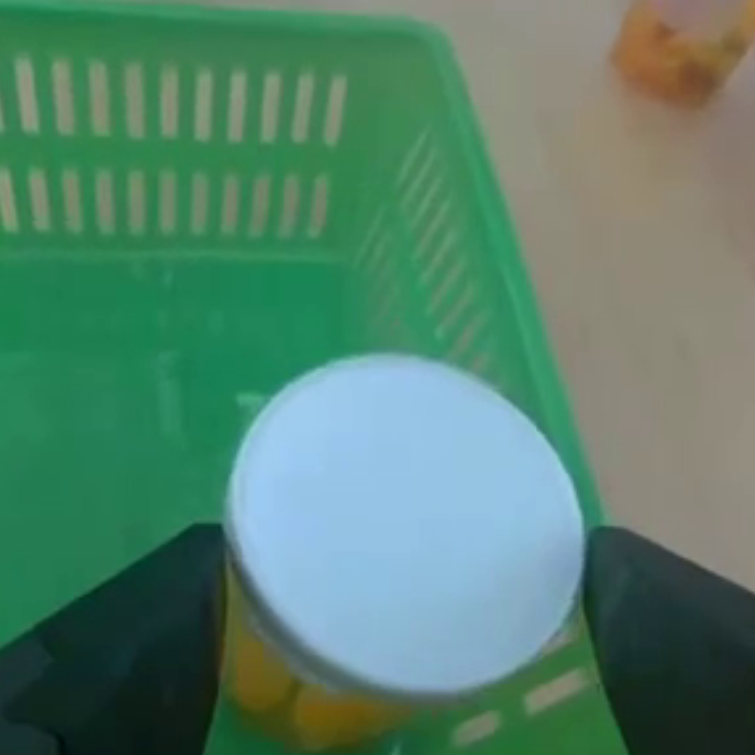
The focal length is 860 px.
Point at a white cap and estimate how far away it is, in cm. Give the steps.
Location: (403, 519)
Edge pixels: (227, 527), (582, 527)
Span in pixels = 582 - 227 = 355 px
Physical span ≈ 4.5 cm
Depth = focal length · physical span / span in pixels = 860 · 4.5 / 355 = 10.9 cm
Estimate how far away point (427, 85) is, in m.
0.170
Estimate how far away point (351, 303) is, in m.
0.203
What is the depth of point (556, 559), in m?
0.106
